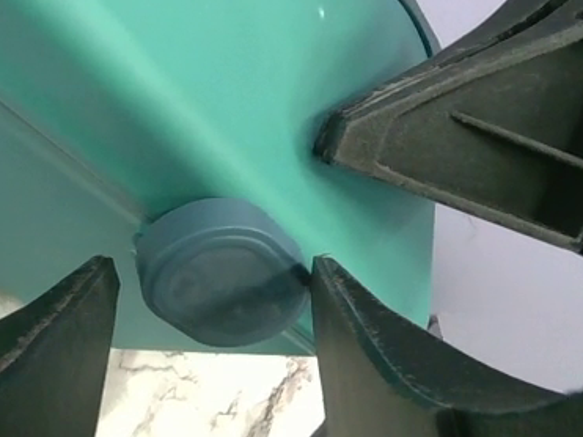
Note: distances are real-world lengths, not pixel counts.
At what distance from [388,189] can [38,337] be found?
0.139 metres

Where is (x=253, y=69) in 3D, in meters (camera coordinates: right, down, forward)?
(-0.009, -0.036, 0.146)

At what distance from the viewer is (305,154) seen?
163mm

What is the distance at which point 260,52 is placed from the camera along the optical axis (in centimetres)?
15.0

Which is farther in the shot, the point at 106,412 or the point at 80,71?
the point at 106,412

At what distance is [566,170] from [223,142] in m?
0.106

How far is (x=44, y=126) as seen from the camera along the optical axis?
118 mm

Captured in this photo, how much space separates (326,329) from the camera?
117mm

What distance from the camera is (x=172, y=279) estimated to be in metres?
0.136

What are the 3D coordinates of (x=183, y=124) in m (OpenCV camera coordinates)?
(-0.022, -0.019, 0.124)

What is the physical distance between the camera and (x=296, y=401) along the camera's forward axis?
435 millimetres

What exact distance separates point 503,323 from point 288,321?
0.535 m

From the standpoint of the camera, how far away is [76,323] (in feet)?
0.355

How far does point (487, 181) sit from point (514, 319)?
0.496 metres

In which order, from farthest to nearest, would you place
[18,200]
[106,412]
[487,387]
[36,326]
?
[106,412]
[18,200]
[36,326]
[487,387]

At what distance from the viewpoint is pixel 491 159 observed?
0.177 meters

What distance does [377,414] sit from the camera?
0.076 meters

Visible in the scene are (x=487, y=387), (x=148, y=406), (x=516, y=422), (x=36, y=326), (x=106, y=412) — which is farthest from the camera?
(x=148, y=406)

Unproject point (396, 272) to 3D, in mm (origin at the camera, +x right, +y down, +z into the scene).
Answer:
(34, 17, 203)

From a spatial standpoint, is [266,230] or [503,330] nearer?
[266,230]

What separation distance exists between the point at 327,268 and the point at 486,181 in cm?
6.7

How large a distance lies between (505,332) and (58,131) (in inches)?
23.54

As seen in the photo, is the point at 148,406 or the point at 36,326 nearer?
the point at 36,326
